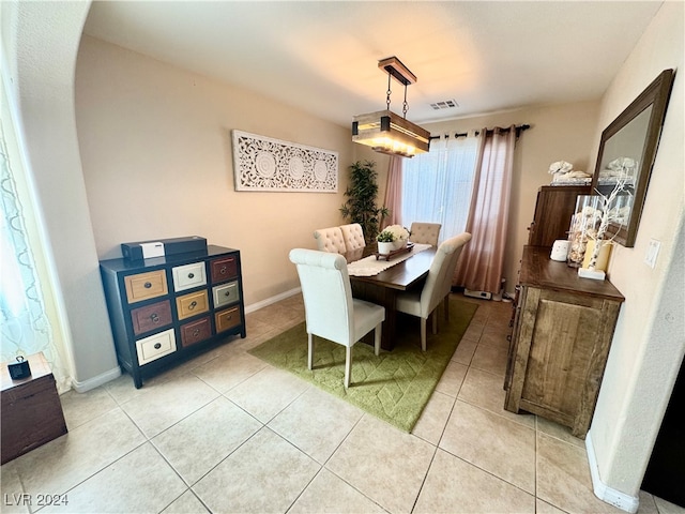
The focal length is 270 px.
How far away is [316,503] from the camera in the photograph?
1.28 m

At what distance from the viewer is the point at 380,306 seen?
2365 mm

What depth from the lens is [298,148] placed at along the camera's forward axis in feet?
11.8

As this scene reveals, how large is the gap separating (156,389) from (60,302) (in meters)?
0.87

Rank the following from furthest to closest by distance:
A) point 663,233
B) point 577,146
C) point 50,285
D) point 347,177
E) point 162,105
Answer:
point 347,177, point 577,146, point 162,105, point 50,285, point 663,233

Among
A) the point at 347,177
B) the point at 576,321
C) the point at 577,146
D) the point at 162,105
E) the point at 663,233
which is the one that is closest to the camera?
the point at 663,233

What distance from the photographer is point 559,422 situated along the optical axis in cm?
169

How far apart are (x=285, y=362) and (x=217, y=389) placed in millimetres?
542

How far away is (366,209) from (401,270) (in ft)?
7.48

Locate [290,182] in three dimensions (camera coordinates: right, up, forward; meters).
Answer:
(-0.68, 0.97, 3.58)

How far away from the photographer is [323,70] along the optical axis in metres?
2.39

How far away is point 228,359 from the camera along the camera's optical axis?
2.39 m

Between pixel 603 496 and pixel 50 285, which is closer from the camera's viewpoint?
pixel 603 496

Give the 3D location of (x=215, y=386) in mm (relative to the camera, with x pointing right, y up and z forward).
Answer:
(-950, -966, 2055)

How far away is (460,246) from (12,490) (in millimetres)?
3130

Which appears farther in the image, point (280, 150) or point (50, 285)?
point (280, 150)

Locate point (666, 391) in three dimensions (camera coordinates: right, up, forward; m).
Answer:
(1.35, -0.56, 1.14)

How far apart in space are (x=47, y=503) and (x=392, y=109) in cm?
421

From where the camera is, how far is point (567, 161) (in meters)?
3.23

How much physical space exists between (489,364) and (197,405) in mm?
2292

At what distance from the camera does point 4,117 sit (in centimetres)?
159

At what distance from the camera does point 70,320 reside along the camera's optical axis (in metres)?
1.88
